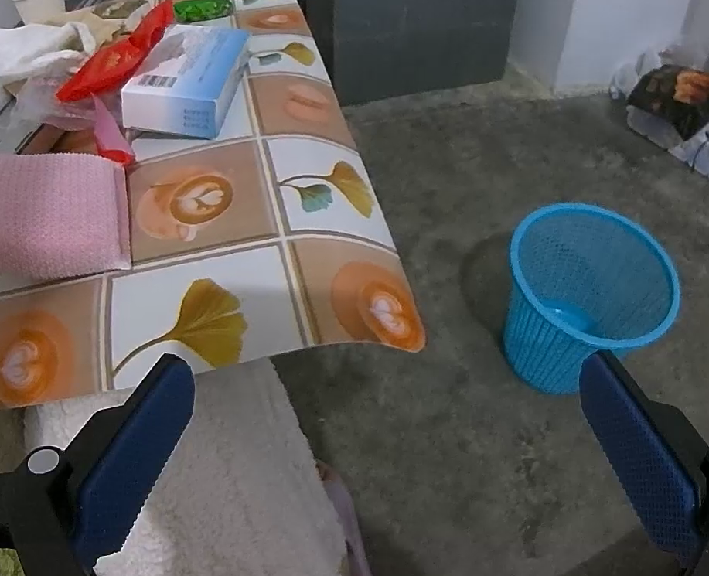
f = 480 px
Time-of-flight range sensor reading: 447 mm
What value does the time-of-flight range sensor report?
The time-of-flight range sensor reports 447 mm.
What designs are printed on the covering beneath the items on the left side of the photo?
Coffee cups and ginkgo leaves
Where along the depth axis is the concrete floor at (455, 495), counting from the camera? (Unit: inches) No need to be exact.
23
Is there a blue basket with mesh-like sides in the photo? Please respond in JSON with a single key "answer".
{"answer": "yes"}
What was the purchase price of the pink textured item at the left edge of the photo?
Cannot be determined from the photo
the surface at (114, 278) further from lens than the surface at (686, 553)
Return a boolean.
true
